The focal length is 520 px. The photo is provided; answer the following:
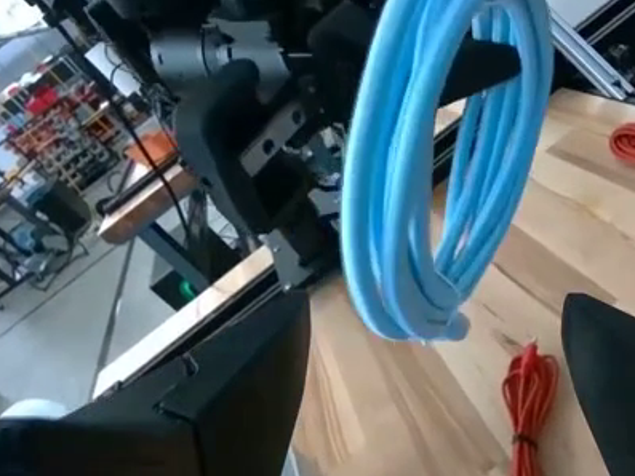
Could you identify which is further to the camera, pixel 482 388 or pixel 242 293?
pixel 242 293

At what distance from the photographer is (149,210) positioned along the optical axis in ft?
5.68

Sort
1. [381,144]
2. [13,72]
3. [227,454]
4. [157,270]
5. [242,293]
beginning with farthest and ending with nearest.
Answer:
[13,72], [157,270], [242,293], [381,144], [227,454]

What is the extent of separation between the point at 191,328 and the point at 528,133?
2.026 feet

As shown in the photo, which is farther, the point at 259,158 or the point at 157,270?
the point at 157,270

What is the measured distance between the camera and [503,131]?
19.6cm

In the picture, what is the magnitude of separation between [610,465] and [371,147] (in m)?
0.08

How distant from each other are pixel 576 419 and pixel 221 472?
0.32 m

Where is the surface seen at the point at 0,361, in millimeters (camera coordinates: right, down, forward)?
(-2421, 961, 4420)

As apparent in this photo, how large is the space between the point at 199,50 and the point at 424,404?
302 millimetres

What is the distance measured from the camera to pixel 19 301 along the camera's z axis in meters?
5.07

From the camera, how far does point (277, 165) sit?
0.743 ft

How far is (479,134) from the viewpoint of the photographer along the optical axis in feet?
0.67

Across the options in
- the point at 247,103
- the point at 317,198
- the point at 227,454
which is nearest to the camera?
the point at 227,454

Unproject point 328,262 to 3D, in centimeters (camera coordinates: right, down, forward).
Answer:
(1.6, 3.0, 63.4)

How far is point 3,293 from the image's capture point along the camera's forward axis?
5466 millimetres

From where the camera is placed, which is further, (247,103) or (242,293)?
(242,293)

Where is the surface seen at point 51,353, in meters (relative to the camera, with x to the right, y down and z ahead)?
(-1.793, 0.795, 3.858)

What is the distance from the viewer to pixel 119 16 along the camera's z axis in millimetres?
275

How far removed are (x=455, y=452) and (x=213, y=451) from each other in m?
0.34

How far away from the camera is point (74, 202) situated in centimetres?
532.1

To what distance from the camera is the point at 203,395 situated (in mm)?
67

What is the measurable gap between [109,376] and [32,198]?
500.2 centimetres
